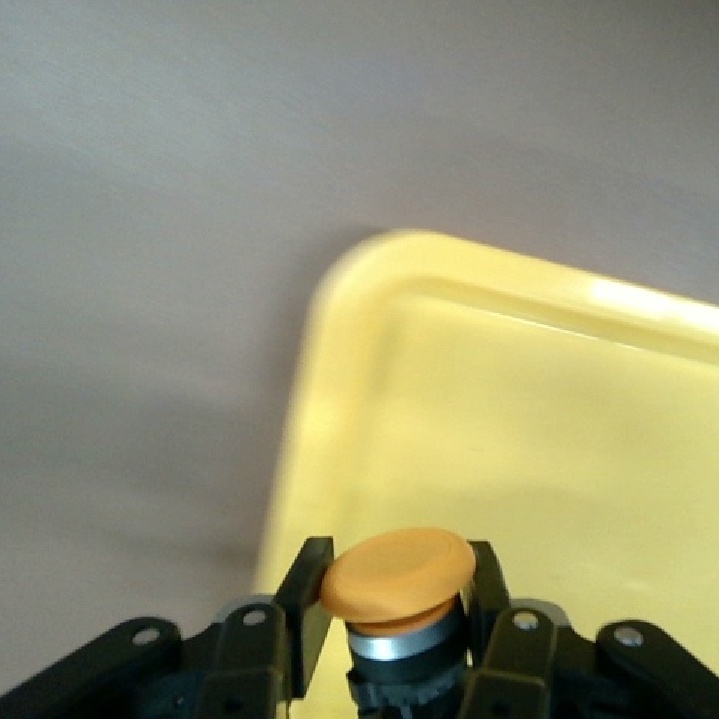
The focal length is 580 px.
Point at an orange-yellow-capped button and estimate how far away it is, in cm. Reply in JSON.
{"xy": [399, 592], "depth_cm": 12.9}
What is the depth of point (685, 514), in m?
0.265
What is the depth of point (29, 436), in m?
0.221
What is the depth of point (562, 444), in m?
0.250
